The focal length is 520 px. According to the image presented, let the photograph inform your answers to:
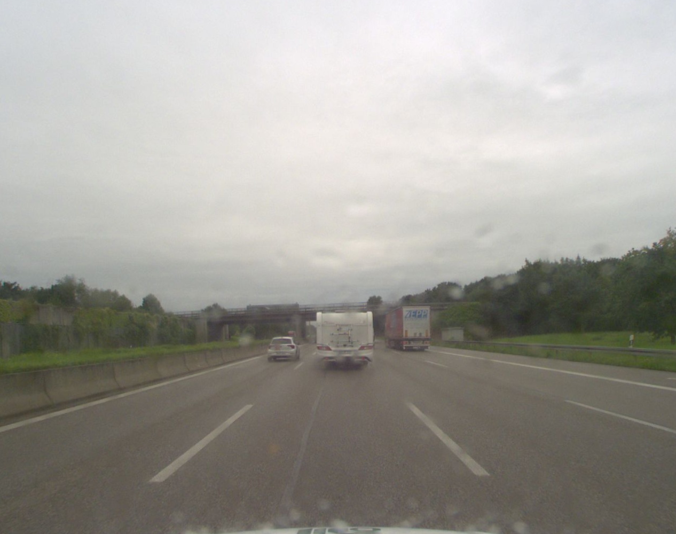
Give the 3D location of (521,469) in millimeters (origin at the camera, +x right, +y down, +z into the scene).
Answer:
(2042, 2214, 5542)

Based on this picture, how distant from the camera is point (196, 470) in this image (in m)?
5.57

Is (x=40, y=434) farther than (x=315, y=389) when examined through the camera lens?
No

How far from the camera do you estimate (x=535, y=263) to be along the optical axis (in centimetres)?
7902

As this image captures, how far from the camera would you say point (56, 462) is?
6071mm

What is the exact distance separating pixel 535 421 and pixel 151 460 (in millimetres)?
6065

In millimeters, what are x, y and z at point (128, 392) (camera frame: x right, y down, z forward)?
(-5724, 3405, 13749)

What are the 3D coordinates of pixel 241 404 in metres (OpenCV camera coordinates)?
(-2.16, 3.04, 11.23)

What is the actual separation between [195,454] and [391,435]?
285cm

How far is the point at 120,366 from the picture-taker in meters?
15.0

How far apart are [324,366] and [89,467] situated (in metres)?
15.2

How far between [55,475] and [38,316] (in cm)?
5886

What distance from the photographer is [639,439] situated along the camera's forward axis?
7.02 m

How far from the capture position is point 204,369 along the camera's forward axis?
2367 centimetres

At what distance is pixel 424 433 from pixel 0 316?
5425 cm

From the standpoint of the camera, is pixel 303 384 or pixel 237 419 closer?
pixel 237 419

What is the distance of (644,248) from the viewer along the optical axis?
38.2 meters

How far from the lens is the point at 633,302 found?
122 feet

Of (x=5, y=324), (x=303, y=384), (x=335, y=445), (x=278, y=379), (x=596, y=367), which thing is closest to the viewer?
(x=335, y=445)

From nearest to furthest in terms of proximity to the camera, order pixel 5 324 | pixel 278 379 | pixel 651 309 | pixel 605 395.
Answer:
pixel 605 395
pixel 278 379
pixel 651 309
pixel 5 324

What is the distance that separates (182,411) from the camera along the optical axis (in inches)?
399

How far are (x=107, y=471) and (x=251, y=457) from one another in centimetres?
166

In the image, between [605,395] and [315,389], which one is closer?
[605,395]
